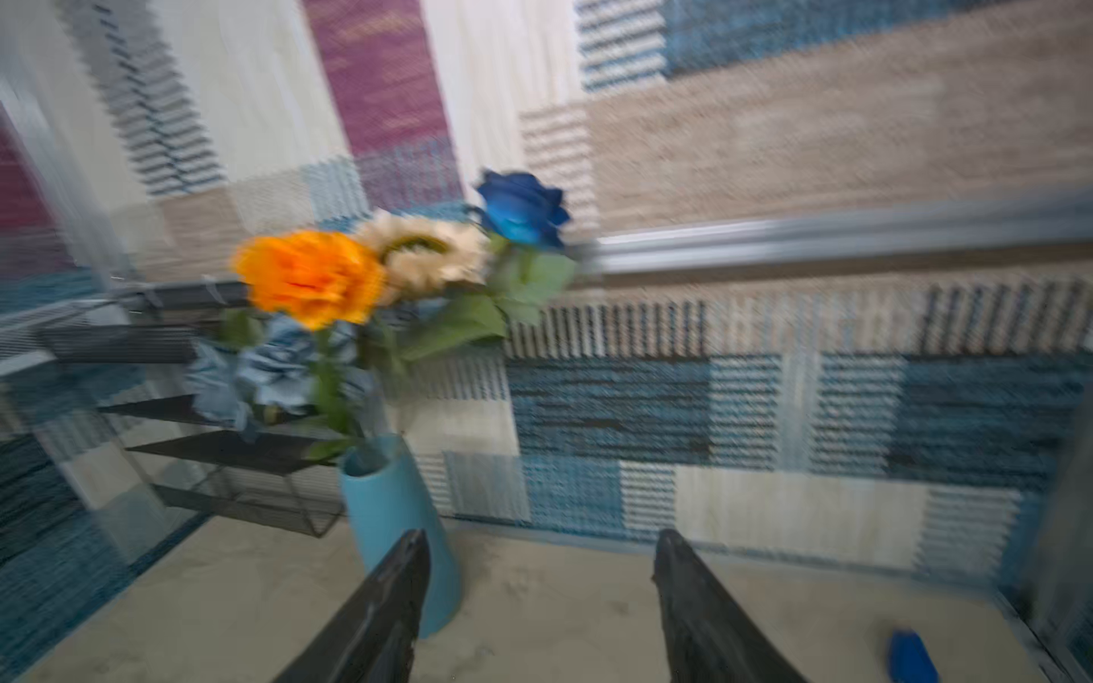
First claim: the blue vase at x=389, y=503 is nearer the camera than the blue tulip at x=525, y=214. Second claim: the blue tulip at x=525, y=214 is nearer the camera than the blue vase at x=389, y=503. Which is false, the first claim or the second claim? the first claim
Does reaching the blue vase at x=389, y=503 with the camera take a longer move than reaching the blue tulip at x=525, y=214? yes
